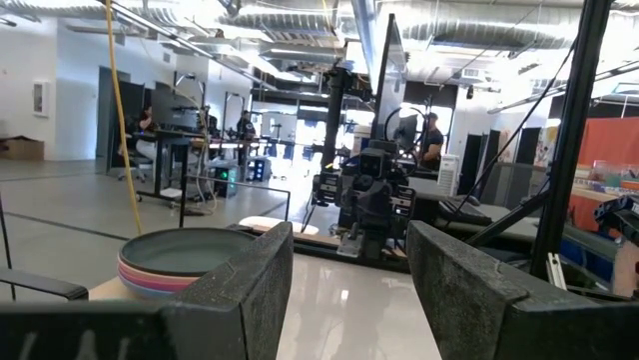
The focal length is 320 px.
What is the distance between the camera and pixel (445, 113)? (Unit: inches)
205.4 in.
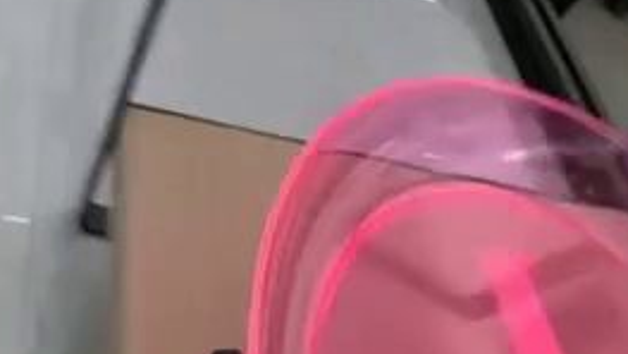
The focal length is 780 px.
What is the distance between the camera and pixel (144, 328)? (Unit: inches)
5.8 in.
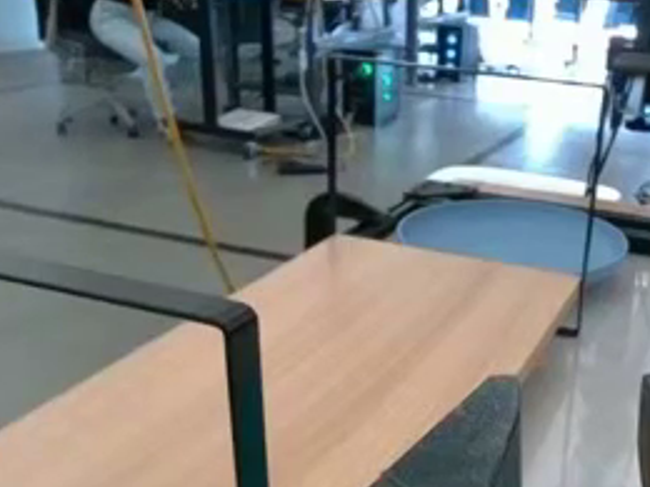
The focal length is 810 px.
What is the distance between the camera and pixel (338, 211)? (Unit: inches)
30.6 in.
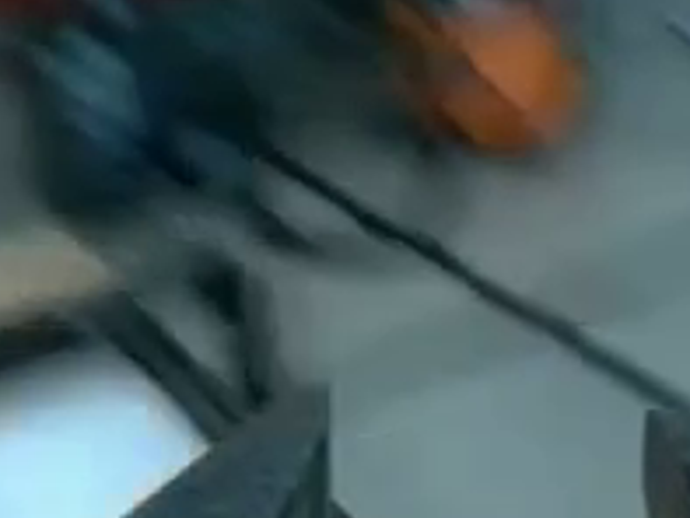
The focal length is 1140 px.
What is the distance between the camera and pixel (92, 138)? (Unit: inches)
107.7 in.
